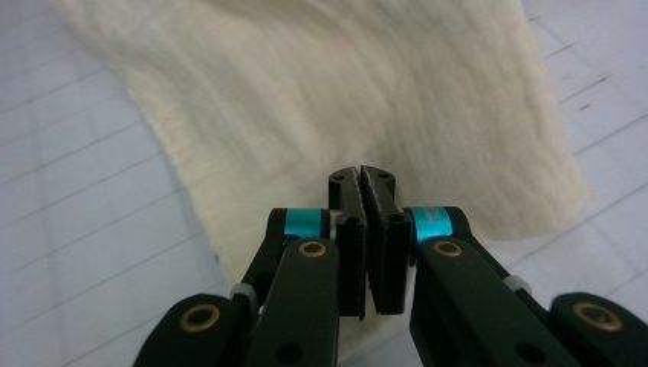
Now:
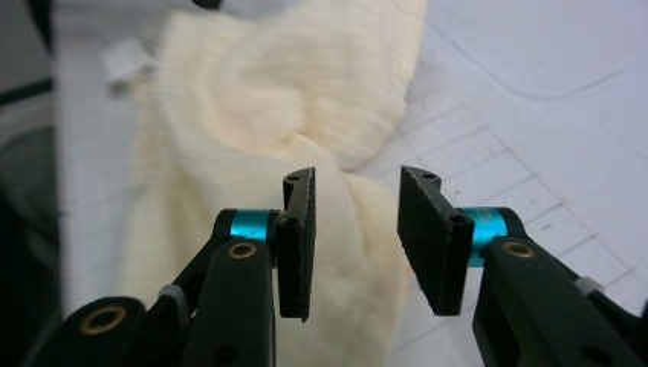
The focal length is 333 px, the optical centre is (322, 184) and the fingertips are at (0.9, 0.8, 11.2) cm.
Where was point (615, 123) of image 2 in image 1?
out of view
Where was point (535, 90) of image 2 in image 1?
out of view
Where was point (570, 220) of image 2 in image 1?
[616, 97]
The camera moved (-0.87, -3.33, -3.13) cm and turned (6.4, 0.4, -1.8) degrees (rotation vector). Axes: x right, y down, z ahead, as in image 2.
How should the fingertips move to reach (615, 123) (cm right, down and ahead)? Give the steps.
In image 1: out of view, so can't triangulate
Depth ~ 19.1 cm
Right of the camera ~ 17.0 cm
Down from the camera ~ -3.6 cm
Offset = (right, down, depth) - fingertips = (17.0, -3.6, 19.1) - (0.9, 0.8, 11.2) = (16.1, -4.4, 7.9) cm
Between the fingers? no
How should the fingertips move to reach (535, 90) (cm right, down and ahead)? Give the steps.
In image 1: out of view, so can't triangulate
Depth ~ 20.7 cm
Right of the camera ~ 13.4 cm
Down from the camera ~ -5.9 cm
Offset = (right, down, depth) - fingertips = (13.4, -5.9, 20.7) - (0.9, 0.8, 11.2) = (12.5, -6.7, 9.5) cm
Between the fingers? no
